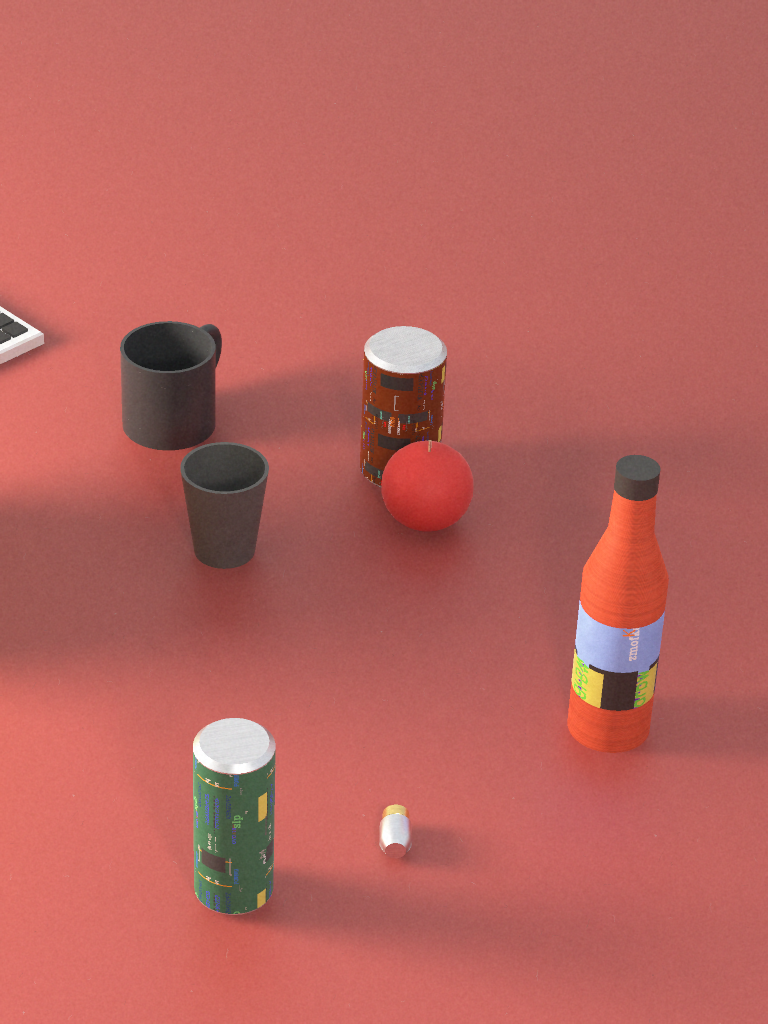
Prompt: am i right that the spot at pixel (230, 69) is further from camera than the cup at (224, 501)
Return a boolean.
Response: True

Prompt: Range to the mug at (169, 384)? Measure in m. No need to be exact. Just the number.
Response: 2.1

Prompt: How far from the camera would you say the spot at pixel (486, 968) is? Measure in m. No need to be exact. Just the number.
Response: 1.7

Prompt: How far from the cup at (224, 501) is the can at (234, 815)? Measure in m. No need to be exact. Just the number.
Response: 0.4

Prompt: The can at (234, 815): more than 4.1 m from the lens or not? Return a boolean.
Response: False

Prompt: How far would I have to move to get from the plug at (395, 831) to the mug at (169, 384) in a straight line? Measure in m. No need to be exact. Just the number.
Response: 0.5

Prompt: Please determine how far apart the spot at pixel (205, 597) and the spot at pixel (230, 69) are. Measure in m. No need to be exact. Just the number.
Response: 0.9

Prompt: Which is nearer to the camera, would you say: the plug at (395, 831) or the spot at pixel (507, 59)?
Response: plug at (395, 831)

